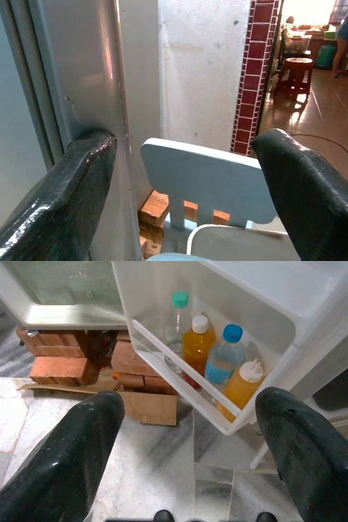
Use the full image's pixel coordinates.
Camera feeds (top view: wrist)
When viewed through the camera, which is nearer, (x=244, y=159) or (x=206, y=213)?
(x=244, y=159)

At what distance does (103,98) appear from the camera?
92 mm

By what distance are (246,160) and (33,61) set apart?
465 millimetres

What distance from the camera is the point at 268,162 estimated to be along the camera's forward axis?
9.3 centimetres

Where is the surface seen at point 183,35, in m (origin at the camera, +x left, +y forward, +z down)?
(-0.034, 0.786, -0.342)

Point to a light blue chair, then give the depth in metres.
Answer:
[209,179], 0.527 metres

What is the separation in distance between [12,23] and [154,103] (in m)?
0.774

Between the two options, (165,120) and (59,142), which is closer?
(59,142)

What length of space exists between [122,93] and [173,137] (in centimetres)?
88.5

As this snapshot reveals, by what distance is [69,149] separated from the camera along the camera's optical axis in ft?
0.250

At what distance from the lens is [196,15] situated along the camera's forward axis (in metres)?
0.740

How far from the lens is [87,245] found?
7.1cm

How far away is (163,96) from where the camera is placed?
3.010 feet

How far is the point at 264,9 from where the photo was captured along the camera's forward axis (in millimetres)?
619

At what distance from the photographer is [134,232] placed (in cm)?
14.1

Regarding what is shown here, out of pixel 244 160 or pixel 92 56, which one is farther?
pixel 244 160

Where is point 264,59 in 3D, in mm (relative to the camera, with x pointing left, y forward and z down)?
(-282, 671, -216)
